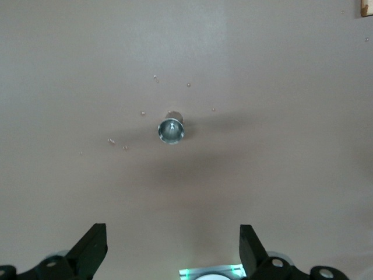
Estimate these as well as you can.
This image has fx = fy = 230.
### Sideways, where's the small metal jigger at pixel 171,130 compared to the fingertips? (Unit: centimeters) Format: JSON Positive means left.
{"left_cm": 2.4}

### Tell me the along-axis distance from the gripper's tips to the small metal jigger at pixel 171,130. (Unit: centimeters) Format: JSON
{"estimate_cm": 28.3}

